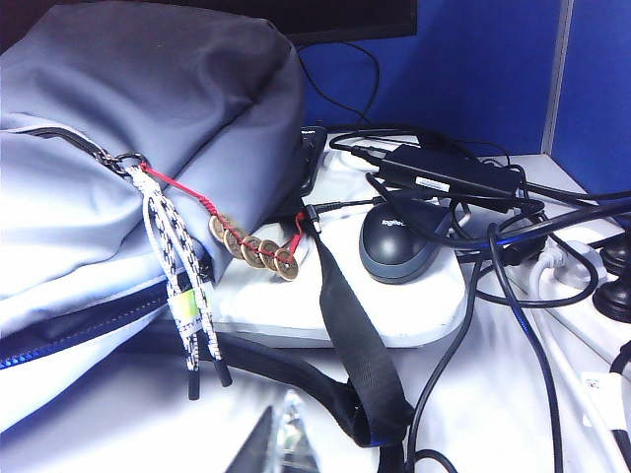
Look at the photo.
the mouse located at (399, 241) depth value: 313 millimetres
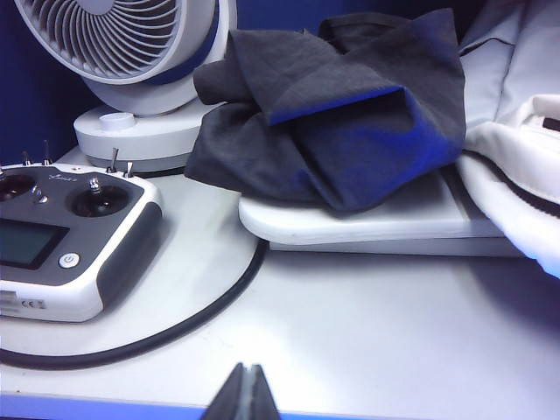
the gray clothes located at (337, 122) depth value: 279 millimetres
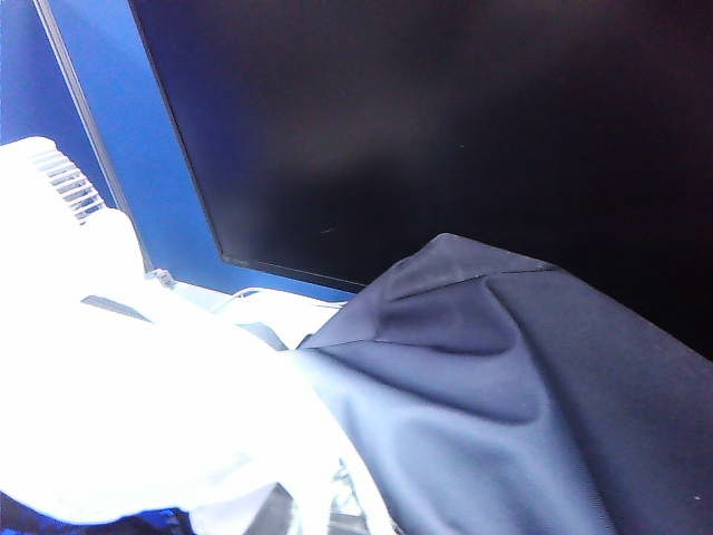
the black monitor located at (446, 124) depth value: 310 millimetres
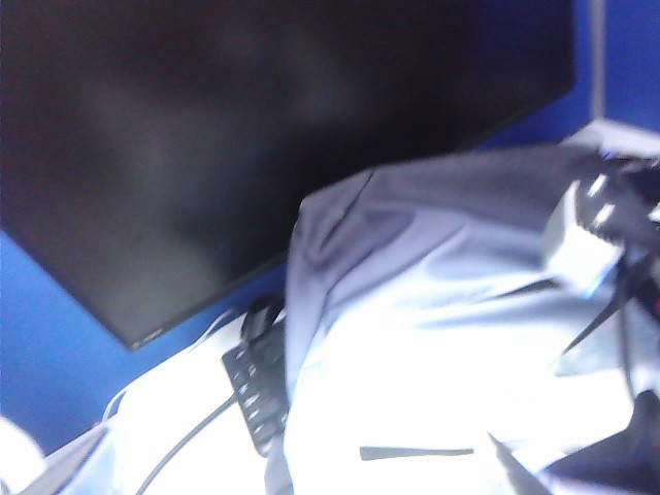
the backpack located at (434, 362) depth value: 349 millimetres
